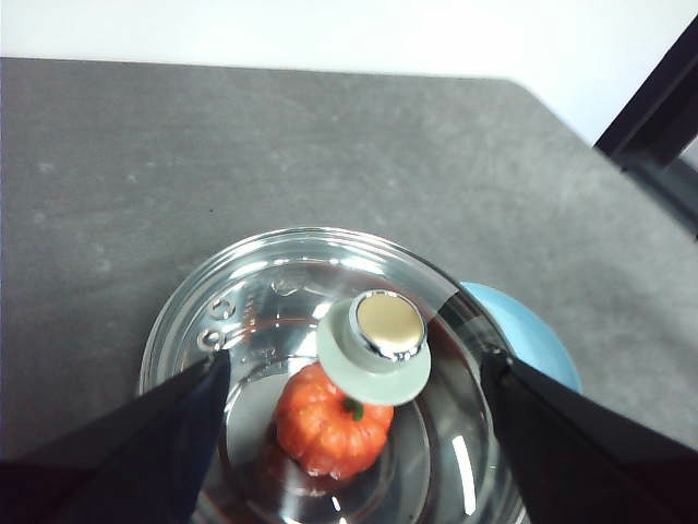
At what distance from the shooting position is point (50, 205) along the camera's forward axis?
48.8cm

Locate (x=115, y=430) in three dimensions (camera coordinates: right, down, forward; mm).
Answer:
(-42, 29, 87)

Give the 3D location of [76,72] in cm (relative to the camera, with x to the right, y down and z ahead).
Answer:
(-35.9, -24.4, 63.7)

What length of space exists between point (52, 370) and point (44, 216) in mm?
169

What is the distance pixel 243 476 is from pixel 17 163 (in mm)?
399

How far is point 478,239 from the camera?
694 mm

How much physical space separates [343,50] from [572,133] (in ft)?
1.736

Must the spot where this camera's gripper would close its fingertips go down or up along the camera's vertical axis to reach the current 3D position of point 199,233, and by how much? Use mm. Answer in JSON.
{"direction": "up", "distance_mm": 59}

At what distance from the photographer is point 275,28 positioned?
0.765 meters

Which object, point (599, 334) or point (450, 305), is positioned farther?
point (599, 334)

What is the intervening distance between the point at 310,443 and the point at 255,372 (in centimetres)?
10.5

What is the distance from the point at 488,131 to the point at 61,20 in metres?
0.692

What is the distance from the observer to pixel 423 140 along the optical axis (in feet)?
2.721

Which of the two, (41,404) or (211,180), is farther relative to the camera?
(211,180)

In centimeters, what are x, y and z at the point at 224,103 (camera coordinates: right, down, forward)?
(-18.8, -22.6, 70.3)

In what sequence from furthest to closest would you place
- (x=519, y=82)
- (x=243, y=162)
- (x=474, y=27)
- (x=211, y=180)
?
(x=519, y=82)
(x=474, y=27)
(x=243, y=162)
(x=211, y=180)

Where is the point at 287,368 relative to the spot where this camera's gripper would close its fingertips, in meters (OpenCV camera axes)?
(-0.059, 0.063, 0.287)

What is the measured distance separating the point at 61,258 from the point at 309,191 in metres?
0.290

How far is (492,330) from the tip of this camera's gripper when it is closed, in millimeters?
252

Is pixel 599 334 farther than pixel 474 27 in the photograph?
No

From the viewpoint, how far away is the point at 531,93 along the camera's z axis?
3.752 feet

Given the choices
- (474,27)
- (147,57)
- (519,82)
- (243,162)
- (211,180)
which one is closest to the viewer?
(211,180)

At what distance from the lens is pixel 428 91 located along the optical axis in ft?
3.168

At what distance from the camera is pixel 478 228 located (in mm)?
710

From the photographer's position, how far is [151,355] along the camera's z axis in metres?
0.274

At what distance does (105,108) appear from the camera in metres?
0.608

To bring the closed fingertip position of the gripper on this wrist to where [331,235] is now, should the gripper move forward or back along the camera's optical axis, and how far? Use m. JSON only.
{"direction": "forward", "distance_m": 0.246}
